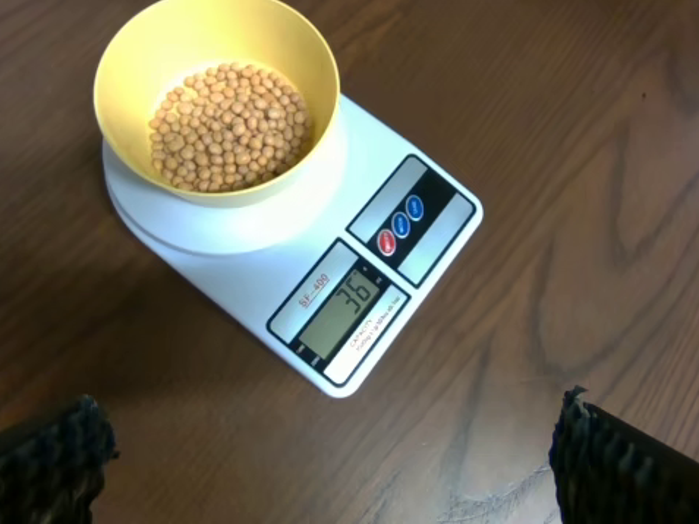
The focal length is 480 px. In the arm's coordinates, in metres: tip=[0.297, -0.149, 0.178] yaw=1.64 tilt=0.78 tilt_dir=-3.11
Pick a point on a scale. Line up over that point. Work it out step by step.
Scale: pixel (368, 268)
Where the gripper would land: (318, 425)
Gap right in the image ≈ 0.026 m
Gap up in the image ≈ 0.088 m
Image right, in the arm's axes = (cos(yaw), sin(yaw)) = (cos(1.64), sin(1.64)) = (-0.069, 0.998)
Image up, in the arm's axes = (-sin(yaw), cos(yaw)) = (-0.998, -0.069)
Move = gap right × image right + gap up × image up = 0.026 × (-0.069, 0.998) + 0.088 × (-0.998, -0.069) = (-0.090, 0.020) m
Goal = tip + move = (0.297, -0.149) + (-0.090, 0.020) = (0.207, -0.129) m
Length of the move = √((-0.090)² + 0.020²) = 0.092 m
Lined up already (within 0.02 m)? 0.092 ≥ 0.02, so no
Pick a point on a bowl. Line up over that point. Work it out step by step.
Bowl: pixel (216, 56)
Where the gripper would land: (318, 425)
Gap right in the image ≈ -0.067 m
Gap up in the image ≈ 0.205 m
Image right, in the arm's axes = (cos(yaw), sin(yaw)) = (cos(1.64), sin(1.64)) = (-0.069, 0.998)
Image up, in the arm's axes = (-sin(yaw), cos(yaw)) = (-0.998, -0.069)
Move = gap right × image right + gap up × image up = -0.067 × (-0.069, 0.998) + 0.205 × (-0.998, -0.069) = (-0.200, -0.081) m
Goal = tip + move = (0.297, -0.149) + (-0.200, -0.081) = (0.097, -0.230) m
Length of the move = √((-0.200)² + (-0.081)²) = 0.216 m
Lined up already (within 0.02 m)? 0.216 ≥ 0.02, so no
